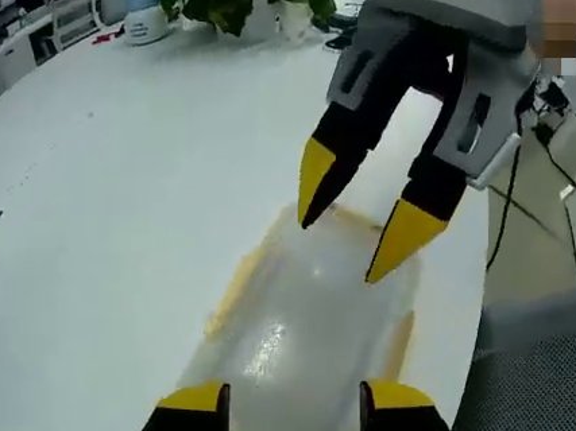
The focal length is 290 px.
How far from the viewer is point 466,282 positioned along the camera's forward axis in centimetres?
26.2

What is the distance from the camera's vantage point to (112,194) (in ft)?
0.929

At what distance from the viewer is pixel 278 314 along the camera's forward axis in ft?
0.742

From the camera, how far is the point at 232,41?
1.833ft

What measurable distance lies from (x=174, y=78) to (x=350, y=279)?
447 millimetres

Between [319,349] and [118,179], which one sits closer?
[319,349]

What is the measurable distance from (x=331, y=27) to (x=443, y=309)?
0.733m

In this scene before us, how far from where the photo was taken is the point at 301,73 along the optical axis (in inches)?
18.98

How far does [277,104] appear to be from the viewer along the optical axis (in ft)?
1.334

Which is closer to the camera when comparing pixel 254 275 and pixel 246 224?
pixel 254 275

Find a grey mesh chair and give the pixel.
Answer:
(544,410)

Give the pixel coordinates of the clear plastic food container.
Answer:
[309, 356]

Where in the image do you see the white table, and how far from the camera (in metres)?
(85, 221), 0.259 metres

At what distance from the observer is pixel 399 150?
377 millimetres

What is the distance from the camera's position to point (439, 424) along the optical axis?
0.059 m

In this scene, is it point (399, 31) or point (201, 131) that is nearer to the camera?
point (399, 31)

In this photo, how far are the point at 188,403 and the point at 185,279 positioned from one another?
0.166 meters

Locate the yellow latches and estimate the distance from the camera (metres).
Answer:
(234,294), 0.233 metres

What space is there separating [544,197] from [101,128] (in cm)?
281.8

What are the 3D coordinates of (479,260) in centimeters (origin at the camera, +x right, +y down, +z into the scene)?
(22.7, 4.8, 28.2)

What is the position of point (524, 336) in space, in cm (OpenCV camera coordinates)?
(23.6, 11.3, 19.3)
